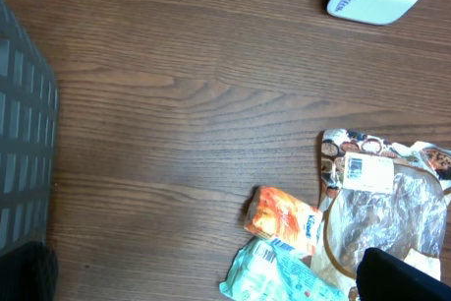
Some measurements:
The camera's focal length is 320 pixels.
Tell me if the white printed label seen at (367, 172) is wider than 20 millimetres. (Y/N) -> Y
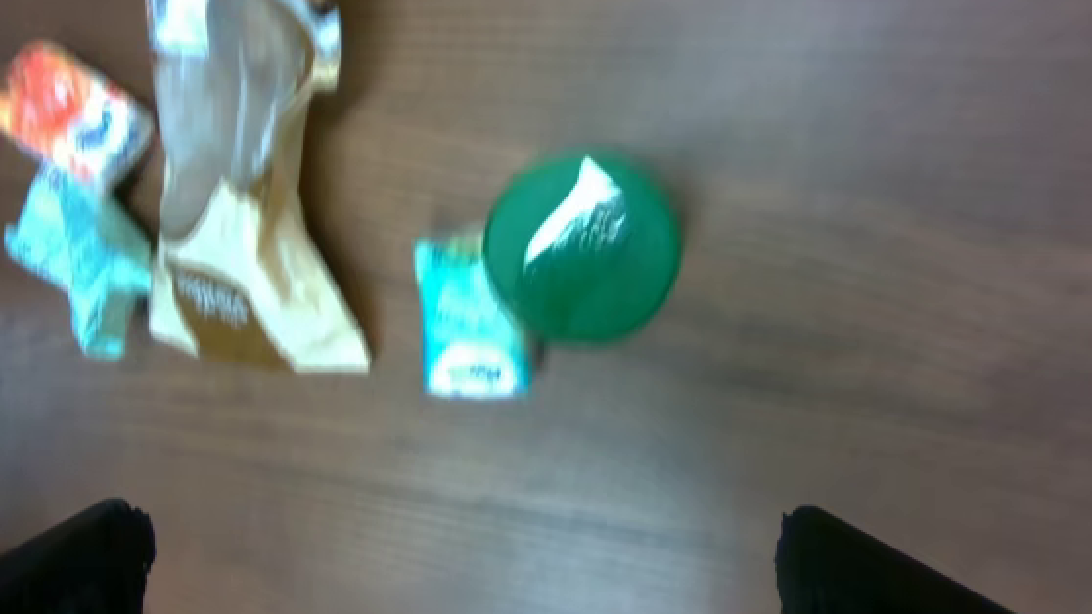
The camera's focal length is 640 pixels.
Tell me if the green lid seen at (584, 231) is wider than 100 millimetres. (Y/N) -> N
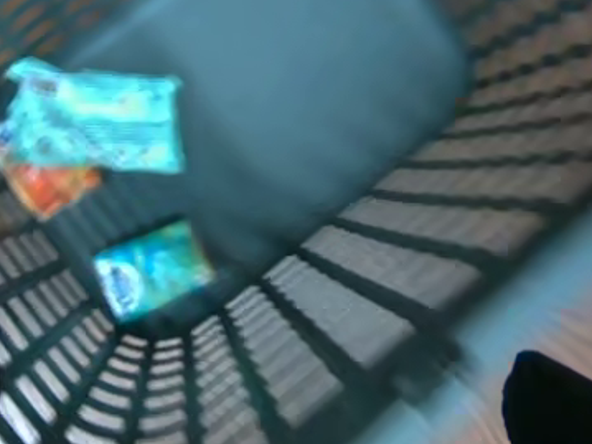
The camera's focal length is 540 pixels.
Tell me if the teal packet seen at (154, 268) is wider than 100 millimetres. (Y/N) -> N
